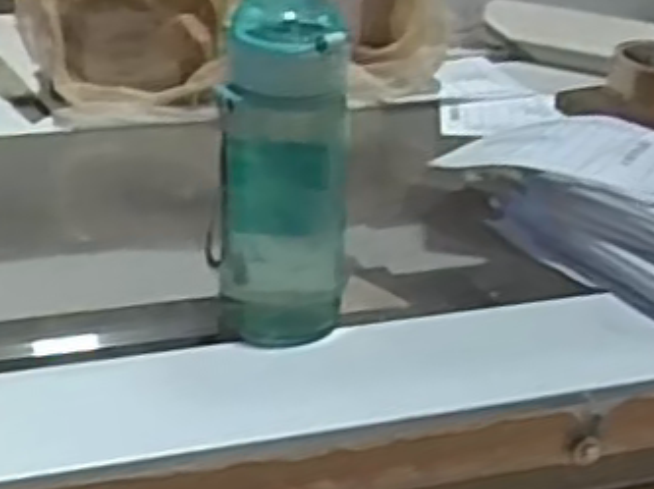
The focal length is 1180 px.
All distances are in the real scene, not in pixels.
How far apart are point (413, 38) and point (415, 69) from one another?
0.028 metres

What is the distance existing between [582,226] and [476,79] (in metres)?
0.315

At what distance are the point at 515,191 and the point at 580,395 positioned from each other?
186 millimetres

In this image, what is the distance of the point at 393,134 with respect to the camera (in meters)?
1.050

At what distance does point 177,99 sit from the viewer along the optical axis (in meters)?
0.980

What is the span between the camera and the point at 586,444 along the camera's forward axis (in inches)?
27.46

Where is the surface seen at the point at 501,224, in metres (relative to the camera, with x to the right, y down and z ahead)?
(0.124, -0.013, 0.852)

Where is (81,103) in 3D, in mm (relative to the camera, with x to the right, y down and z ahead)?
(-199, -114, 961)

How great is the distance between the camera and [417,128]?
3.339 ft

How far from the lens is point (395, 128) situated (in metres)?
1.044

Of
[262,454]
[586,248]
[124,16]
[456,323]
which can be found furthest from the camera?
[124,16]

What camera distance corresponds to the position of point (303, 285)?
69.1 cm

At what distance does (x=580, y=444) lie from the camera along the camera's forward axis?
69.7 centimetres

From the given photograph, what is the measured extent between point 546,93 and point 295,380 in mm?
431

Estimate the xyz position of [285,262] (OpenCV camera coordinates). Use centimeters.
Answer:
(-2.4, 1.0, 68.2)

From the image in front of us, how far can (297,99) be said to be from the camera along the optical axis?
64.4 cm

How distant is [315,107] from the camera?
64.8cm

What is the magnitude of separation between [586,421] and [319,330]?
16.7 cm

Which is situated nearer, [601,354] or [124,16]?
[601,354]

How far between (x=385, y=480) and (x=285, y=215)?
162 mm

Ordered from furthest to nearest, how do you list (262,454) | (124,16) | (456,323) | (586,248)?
(124,16)
(586,248)
(456,323)
(262,454)

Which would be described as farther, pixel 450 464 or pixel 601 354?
pixel 601 354
